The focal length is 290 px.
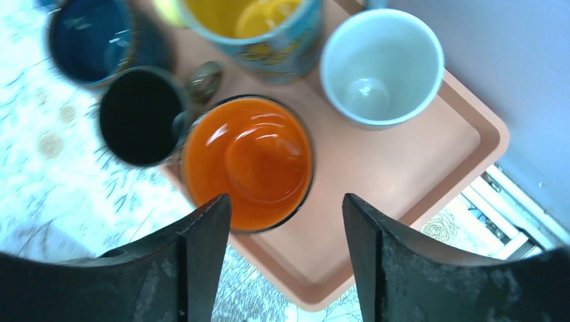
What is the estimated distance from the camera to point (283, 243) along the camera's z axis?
27.1cm

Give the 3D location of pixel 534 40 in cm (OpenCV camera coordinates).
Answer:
(13.5, -6.8, 15.7)

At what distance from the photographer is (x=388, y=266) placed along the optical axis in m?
0.083

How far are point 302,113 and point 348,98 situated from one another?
0.042m

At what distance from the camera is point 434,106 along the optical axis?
248 millimetres

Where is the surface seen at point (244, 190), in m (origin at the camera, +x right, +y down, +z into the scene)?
(-0.038, 0.023, 0.257)

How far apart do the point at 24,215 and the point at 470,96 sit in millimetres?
467

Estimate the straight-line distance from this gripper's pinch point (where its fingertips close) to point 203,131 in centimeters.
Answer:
8.1

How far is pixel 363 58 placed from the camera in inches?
8.52

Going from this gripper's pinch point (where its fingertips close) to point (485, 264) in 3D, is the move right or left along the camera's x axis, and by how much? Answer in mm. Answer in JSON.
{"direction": "right", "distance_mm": 30}

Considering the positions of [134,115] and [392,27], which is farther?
[134,115]

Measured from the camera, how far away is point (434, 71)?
0.167 m

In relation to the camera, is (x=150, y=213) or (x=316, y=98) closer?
(x=316, y=98)

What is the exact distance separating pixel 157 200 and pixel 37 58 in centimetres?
20.9

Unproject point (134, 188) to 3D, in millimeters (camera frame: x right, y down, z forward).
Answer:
(-163, 25, 307)

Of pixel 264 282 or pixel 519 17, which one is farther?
pixel 264 282

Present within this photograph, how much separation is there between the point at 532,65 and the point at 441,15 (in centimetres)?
6.4

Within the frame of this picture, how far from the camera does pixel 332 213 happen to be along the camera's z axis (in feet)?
0.863

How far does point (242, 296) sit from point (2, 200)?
0.298 m

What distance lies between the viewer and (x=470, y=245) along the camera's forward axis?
0.867 ft

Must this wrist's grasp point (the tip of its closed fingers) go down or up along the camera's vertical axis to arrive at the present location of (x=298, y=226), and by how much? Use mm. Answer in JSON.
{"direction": "down", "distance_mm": 39}

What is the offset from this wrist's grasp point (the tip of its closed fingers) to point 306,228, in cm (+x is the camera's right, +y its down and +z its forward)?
(1.8, 4.1, 11.8)

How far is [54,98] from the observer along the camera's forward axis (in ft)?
1.038

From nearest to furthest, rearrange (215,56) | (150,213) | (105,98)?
(105,98), (215,56), (150,213)

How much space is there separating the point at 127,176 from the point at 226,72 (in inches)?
6.10

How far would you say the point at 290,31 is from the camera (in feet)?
0.516

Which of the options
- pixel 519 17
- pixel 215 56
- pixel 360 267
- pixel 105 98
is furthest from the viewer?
pixel 215 56
